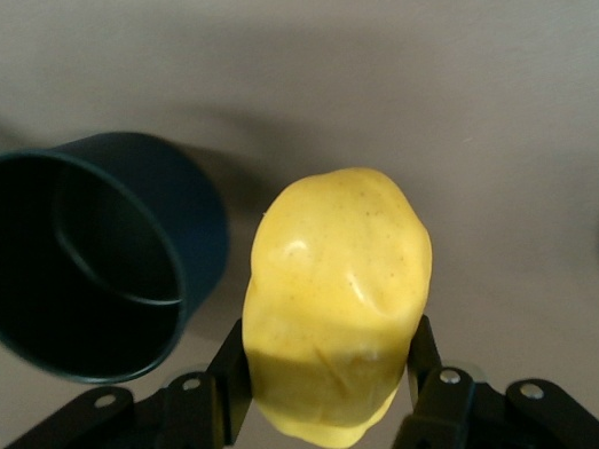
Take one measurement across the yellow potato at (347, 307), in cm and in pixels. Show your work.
Actual size ≈ 5.1 cm
Edge pixels: (247, 293), (419, 318)
Size in the image = sqrt((419 - 247)^2 + (318 - 293)^2) = 174 px
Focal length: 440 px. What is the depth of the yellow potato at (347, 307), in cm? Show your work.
Distance = focal length * actual size / size in the image = 440 * 5.1 / 174 = 12.9 cm
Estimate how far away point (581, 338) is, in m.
0.338
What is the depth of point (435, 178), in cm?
31.7
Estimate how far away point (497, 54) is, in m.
0.287
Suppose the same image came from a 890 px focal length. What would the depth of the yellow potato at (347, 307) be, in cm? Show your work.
Distance = focal length * actual size / size in the image = 890 * 5.1 / 174 = 26.1 cm
